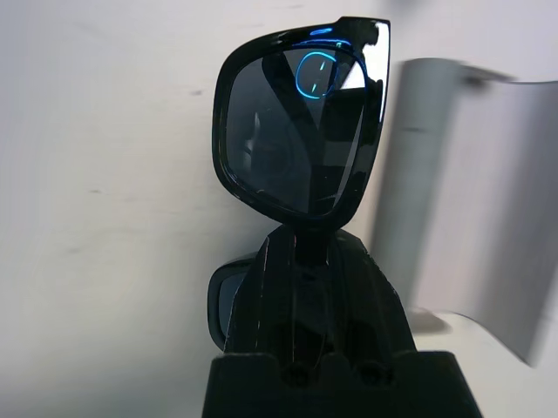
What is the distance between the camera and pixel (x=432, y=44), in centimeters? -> 17.8 centimeters
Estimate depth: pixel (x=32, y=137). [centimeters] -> 14.9 centimeters
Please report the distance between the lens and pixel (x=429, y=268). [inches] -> 8.5 inches
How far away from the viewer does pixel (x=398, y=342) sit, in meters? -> 0.073 meters
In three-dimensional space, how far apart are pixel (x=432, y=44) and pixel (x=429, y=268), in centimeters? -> 13.0 centimeters
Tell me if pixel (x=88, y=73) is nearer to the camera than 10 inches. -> yes
